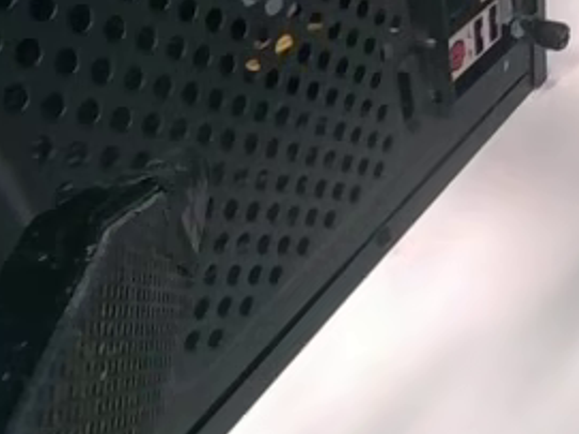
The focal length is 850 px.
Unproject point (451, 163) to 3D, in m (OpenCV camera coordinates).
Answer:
(0.052, -0.017, 0.265)

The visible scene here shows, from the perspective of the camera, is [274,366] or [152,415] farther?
[274,366]

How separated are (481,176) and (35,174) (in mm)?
158

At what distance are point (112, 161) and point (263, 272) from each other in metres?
0.06

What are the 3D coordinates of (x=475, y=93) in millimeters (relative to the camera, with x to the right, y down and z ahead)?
(58, -39, 259)

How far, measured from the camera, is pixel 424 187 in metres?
0.26

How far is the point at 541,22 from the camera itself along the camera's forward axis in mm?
271

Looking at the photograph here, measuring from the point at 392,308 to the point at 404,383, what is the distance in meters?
0.02

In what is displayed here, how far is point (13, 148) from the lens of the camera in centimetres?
14.5

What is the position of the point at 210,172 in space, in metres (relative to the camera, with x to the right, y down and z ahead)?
(-0.016, -0.010, 0.181)

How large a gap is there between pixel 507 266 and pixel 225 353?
0.282 feet

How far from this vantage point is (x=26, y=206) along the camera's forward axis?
0.496 ft

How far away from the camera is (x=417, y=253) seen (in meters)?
0.25

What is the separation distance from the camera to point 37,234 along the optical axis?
81 millimetres

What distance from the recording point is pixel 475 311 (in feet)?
0.77

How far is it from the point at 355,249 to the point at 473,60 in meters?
0.07

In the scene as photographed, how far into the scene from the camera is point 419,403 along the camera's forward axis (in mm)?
218

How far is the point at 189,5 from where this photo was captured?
16.2 centimetres

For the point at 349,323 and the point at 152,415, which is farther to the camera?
the point at 349,323

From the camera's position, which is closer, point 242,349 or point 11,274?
point 11,274

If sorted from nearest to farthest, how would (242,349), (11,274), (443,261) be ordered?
(11,274) → (242,349) → (443,261)

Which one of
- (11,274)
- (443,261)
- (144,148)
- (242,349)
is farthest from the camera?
(443,261)
